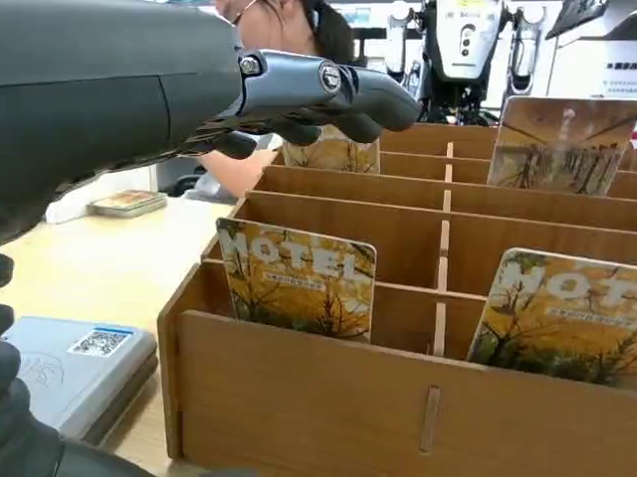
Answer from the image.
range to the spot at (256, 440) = 16.2 cm
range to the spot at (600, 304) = 11.4 cm
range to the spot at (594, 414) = 12.8 cm
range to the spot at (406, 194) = 21.7 cm
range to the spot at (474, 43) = 157.2 cm
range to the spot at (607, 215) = 19.8 cm
